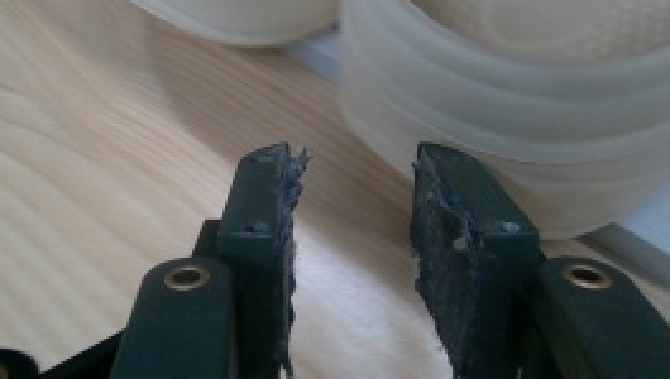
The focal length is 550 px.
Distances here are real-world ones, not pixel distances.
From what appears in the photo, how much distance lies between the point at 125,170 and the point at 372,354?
0.296 feet

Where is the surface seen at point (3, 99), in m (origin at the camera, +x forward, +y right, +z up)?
(0.179, -0.112, 0.030)

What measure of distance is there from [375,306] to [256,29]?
8.1 cm

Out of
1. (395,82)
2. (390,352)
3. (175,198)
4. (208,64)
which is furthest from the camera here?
(208,64)

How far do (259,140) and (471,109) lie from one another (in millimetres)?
82

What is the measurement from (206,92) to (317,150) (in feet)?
0.141

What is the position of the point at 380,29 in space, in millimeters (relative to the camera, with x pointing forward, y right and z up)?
(103, 9, 31)

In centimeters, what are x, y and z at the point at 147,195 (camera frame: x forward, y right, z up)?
(15.9, -5.5, -0.2)

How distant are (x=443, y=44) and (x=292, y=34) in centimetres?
7.2

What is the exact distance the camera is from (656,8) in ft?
0.404

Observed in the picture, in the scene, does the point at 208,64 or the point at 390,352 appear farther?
the point at 208,64

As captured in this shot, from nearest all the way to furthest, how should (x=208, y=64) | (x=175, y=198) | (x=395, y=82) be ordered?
1. (x=395, y=82)
2. (x=175, y=198)
3. (x=208, y=64)

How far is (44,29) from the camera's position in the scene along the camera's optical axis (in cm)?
19.3

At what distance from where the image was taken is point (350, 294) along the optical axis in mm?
142

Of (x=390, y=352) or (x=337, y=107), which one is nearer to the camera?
(x=390, y=352)

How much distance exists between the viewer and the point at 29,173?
0.542 feet

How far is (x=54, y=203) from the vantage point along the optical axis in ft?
0.524

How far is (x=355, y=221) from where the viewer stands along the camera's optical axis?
0.151 m

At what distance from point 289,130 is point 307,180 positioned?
19 millimetres

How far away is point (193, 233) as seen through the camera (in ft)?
0.501

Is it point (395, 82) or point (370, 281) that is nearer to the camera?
point (395, 82)

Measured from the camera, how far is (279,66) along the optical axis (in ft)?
0.580

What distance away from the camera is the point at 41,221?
0.157m
